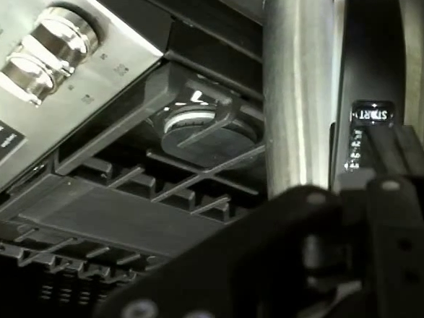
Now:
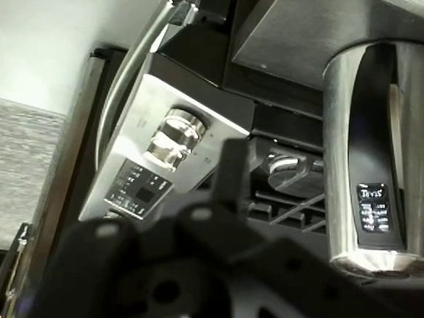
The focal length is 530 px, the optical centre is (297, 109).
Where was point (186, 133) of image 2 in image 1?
[71, 44]
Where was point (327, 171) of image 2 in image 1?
[275, 107]
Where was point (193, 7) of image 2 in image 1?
out of view
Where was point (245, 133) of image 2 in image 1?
[157, 54]
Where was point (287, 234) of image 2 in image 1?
[169, 217]
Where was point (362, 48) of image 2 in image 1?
out of view
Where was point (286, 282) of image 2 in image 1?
on the gripper
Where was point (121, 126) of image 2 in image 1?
out of view
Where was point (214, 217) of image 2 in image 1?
on the gripper
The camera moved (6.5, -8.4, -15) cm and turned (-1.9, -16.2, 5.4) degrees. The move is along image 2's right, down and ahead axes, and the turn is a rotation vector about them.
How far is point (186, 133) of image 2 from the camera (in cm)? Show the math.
Same point in image 1: (71, 44)
Lens distortion: small
Corrected for the turn = (71, 44) rotated by (1.9, 16.2, -5.4) degrees = (227, 45)
Disparity in y = 45 - 133 = -88 px
Pixels from centre = 45 - 109 = -64 px
Depth = (focal length * move down - pixels from centre * move ahead) / disparity = (530 * (-8.4) - (-64) * (-15)) / (-88) = (-4452 - 960) / (-88) = -5412 / (-88) = 61.5 cm
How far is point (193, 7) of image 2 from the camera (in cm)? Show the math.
Same point in image 1: out of view, so can't triangulate
Depth ≈ 65.3 cm
